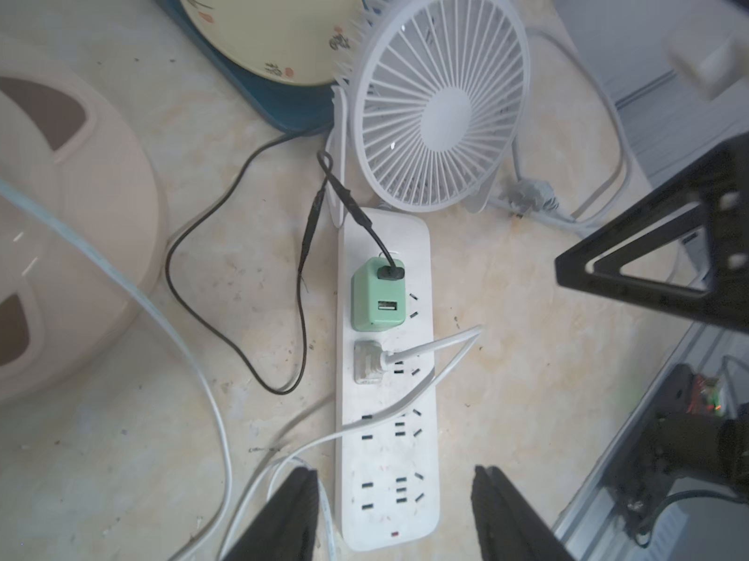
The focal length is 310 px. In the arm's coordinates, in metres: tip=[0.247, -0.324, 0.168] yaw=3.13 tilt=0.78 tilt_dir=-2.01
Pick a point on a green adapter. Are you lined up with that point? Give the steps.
Green adapter: pixel (378, 295)
Going straight down, the gripper lands at: (303, 405)
Gap right in the image ≈ 0.029 m
Gap up in the image ≈ 0.064 m
Image right, in the arm's axes = (cos(yaw), sin(yaw)) = (cos(3.13), sin(3.13)) = (-1.000, 0.012)
Image up, in the arm's axes = (-sin(yaw), cos(yaw)) = (-0.012, -1.000)
Move = gap right * image right + gap up * image up = 0.029 * (-1.000, 0.012) + 0.064 * (-0.012, -1.000) = (-0.030, -0.064) m
Target = tip + move = (0.247, -0.324) + (-0.030, -0.064) = (0.217, -0.388) m
Distance to move = sqrt((-0.030)^2 + (-0.064)^2) = 0.071 m
Lined up (within 0.02 m)? 0.071 >= 0.02, so no
